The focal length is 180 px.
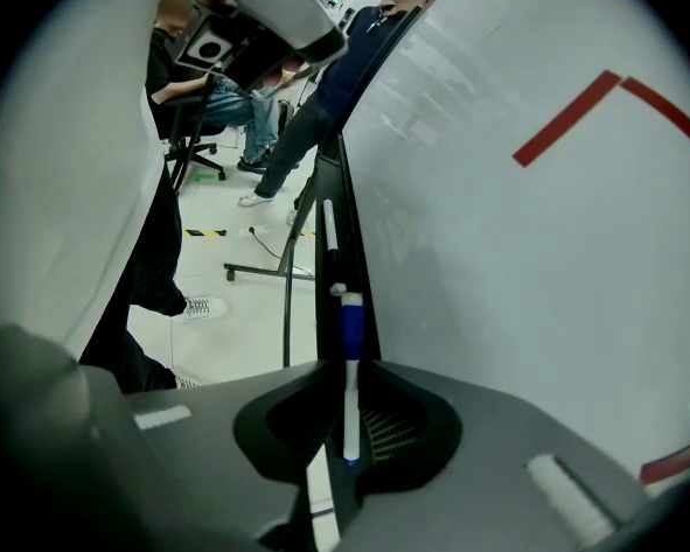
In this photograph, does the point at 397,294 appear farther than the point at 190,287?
No

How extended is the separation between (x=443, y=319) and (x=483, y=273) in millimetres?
32

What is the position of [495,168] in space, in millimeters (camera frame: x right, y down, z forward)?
(76, -54, 63)

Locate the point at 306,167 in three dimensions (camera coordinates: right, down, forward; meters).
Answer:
(-0.342, -0.942, 1.367)

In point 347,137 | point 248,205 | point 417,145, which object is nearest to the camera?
point 417,145

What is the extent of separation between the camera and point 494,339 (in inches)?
2.34

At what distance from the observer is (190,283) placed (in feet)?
2.473

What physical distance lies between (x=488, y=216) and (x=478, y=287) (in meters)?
0.035

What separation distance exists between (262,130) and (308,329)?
125.5 centimetres

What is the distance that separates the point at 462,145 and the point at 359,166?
0.506 ft

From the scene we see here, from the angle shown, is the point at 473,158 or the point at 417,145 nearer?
the point at 473,158

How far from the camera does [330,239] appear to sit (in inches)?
6.33

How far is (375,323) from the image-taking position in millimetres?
138

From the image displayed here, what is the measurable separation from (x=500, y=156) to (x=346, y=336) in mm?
138

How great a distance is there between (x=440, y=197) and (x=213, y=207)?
4.264 feet

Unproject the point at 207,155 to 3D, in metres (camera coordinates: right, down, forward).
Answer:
(-1.132, -0.964, 1.049)

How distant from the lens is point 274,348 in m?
0.821

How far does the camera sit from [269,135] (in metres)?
0.903

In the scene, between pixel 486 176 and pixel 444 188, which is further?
pixel 444 188

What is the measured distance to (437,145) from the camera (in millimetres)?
98

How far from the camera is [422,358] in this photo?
0.092 m

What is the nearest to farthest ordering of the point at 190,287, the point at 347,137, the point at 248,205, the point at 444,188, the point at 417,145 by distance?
the point at 444,188 → the point at 417,145 → the point at 347,137 → the point at 190,287 → the point at 248,205

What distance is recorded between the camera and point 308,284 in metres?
1.041
